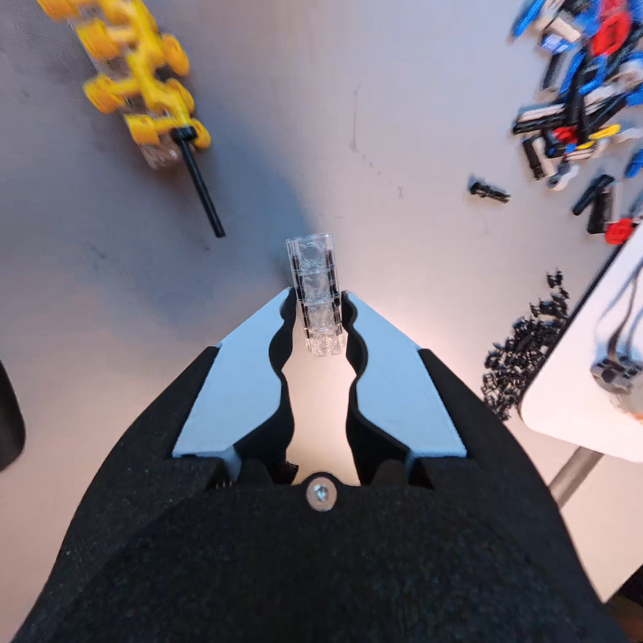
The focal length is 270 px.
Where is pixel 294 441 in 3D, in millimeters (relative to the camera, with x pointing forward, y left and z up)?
(209, 21, -93)

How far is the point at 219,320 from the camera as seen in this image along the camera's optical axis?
17.6cm

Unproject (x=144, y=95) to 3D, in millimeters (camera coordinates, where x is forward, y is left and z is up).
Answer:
(115, 76, 96)

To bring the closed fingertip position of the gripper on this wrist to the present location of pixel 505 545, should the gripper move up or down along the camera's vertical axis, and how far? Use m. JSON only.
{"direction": "down", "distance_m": 0.052}

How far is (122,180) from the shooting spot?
0.147 meters

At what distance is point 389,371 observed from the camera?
3.37 inches

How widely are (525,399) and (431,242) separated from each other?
5.81 inches

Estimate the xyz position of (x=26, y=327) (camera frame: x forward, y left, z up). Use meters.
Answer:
(0.167, 0.182, -0.004)

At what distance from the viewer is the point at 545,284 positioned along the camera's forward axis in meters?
0.186

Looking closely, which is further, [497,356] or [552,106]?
[497,356]

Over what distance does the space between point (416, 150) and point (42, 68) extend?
0.191 m

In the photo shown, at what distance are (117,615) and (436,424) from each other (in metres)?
0.068

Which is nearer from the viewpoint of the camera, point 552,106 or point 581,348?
point 552,106

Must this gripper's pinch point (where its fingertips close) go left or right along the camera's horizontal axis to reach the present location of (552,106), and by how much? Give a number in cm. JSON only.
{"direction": "right", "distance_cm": 12.6}

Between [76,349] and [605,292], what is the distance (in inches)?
14.02

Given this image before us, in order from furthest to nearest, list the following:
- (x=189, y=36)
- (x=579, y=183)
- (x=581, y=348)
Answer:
(x=581, y=348) > (x=579, y=183) > (x=189, y=36)

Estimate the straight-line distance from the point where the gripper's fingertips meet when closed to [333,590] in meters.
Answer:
0.125

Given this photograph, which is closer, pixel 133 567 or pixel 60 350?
pixel 133 567

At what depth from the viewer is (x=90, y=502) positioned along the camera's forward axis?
0.054 metres

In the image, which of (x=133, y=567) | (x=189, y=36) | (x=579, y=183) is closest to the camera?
(x=133, y=567)

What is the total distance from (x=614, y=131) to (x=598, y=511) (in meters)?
0.331

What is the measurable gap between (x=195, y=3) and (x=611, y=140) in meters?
0.236

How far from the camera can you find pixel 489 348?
198 millimetres

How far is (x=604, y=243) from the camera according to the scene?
0.180 meters

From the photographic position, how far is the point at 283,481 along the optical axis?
0.218 metres

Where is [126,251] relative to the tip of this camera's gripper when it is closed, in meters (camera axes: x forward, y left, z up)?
(0.006, 0.114, 0.027)

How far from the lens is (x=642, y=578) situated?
1421 mm
